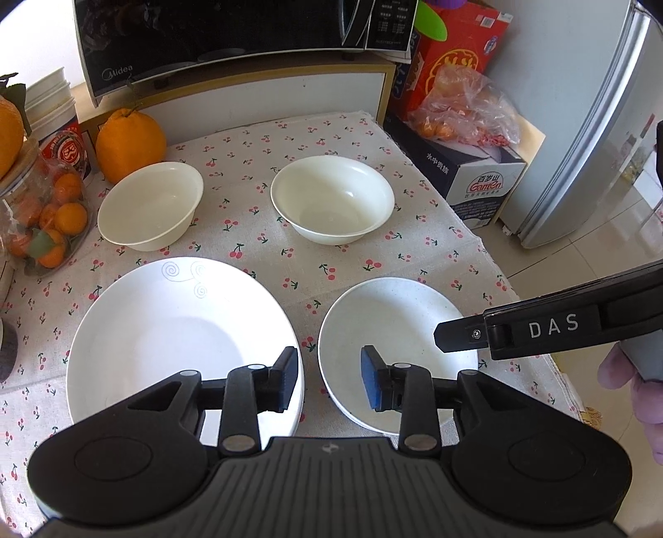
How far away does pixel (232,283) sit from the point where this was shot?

Around 206 mm.

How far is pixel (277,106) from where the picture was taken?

About 406 mm from the camera.

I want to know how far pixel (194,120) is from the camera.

Looks like 366 mm.

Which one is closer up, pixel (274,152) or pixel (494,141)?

It looks like pixel (274,152) is nearer.

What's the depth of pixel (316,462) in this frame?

53 mm from the camera.

